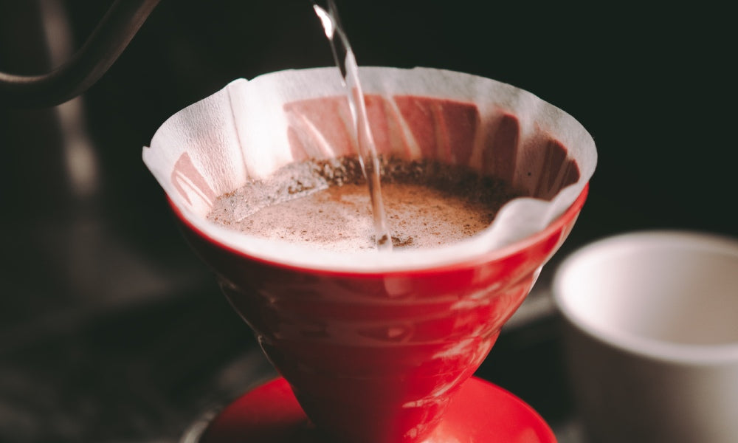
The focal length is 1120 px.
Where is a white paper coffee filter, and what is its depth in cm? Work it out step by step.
Location: (398, 130)
Opposite edges: (147, 148), (593, 152)
Apparent size = √((593 − 147)² + (152 − 148)²) = 446 px
Actual size ≈ 12.2 cm
Depth = focal length × actual size ÷ apparent size = 1120 × 12.2 ÷ 446 = 30.6 cm
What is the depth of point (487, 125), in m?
0.31
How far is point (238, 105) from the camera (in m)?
0.30
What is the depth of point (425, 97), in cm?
31.4
